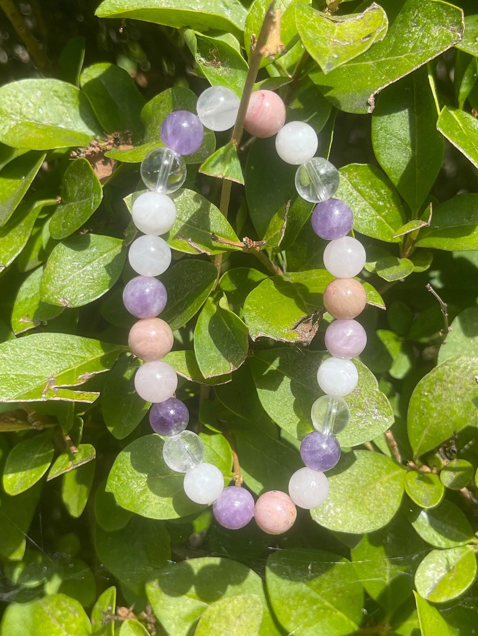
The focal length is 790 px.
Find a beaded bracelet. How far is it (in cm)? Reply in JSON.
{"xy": [161, 334], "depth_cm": 15.5}
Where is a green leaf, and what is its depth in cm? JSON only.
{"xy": [408, 137], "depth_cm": 16.2}
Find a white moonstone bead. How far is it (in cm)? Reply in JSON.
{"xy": [153, 213], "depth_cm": 14.9}
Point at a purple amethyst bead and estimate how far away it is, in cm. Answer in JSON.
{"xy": [182, 132], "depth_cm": 14.7}
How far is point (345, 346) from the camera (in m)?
0.16
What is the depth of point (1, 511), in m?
0.18
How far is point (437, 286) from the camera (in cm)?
18.0
